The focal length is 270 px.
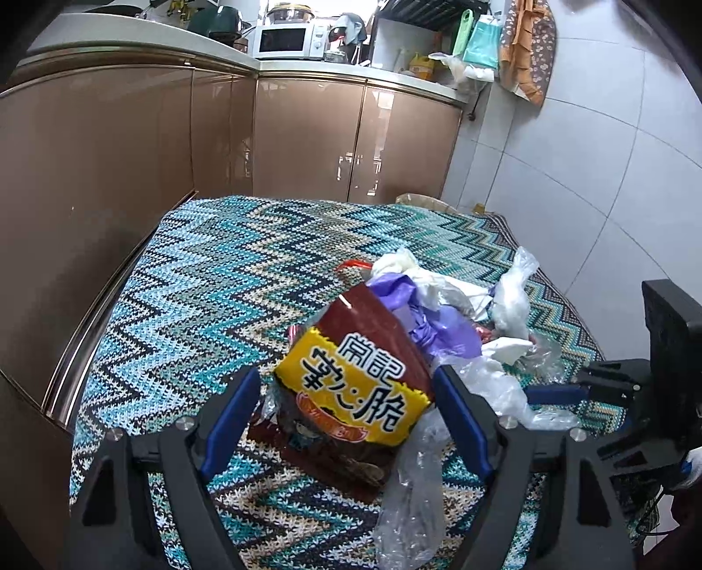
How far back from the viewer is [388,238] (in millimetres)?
356

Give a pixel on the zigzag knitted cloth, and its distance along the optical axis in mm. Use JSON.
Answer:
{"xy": [197, 272], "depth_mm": 250}

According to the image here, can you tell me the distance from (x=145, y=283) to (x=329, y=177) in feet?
3.453

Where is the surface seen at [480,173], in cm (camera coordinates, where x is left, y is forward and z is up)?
(-56.9, 96.5, 51.9)

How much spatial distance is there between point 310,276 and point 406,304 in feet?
0.448

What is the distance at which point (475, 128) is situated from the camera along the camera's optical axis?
2.856 feet

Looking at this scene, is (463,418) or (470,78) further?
(470,78)

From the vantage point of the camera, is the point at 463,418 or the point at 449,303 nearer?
the point at 463,418

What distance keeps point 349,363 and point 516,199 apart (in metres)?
1.077

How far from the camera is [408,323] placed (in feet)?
0.513

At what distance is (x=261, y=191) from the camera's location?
1146 millimetres

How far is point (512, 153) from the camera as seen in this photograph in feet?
2.742

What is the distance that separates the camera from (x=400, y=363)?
0.102m

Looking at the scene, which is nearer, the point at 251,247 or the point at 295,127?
the point at 251,247

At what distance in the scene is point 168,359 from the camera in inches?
6.79

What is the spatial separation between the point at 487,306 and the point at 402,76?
3.583 feet

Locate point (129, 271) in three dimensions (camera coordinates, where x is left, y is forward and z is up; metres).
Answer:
(0.332, 0.311, 0.036)

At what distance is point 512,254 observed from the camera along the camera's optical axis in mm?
392
